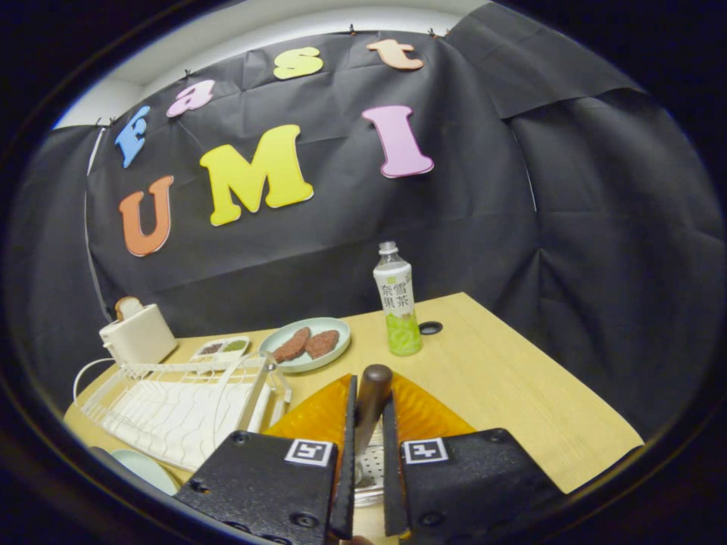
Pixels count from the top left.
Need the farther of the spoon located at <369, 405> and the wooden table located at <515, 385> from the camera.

the wooden table

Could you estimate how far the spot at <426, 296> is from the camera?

about 748 millimetres

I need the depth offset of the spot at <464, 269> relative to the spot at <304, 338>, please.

about 223 millimetres

